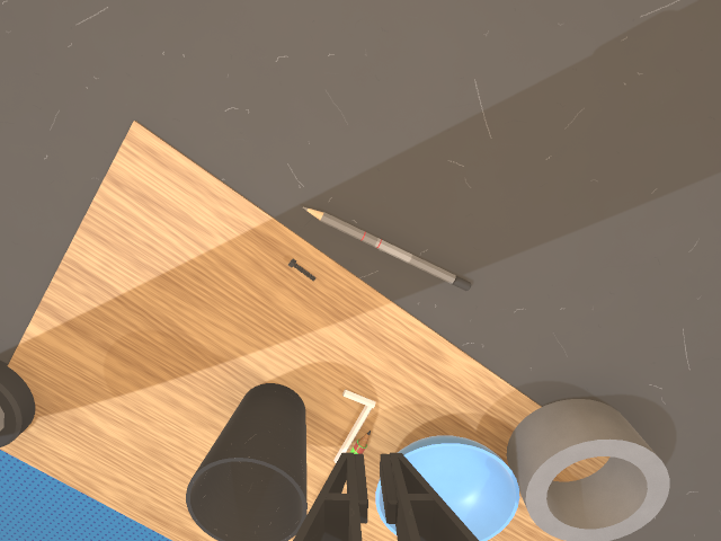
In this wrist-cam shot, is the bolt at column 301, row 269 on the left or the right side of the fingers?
left

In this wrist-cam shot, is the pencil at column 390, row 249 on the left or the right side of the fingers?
right

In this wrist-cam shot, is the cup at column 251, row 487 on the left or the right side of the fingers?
left

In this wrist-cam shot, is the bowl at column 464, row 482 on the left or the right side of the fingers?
right

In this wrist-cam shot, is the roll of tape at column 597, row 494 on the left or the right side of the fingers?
right

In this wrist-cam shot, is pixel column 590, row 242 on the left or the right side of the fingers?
right

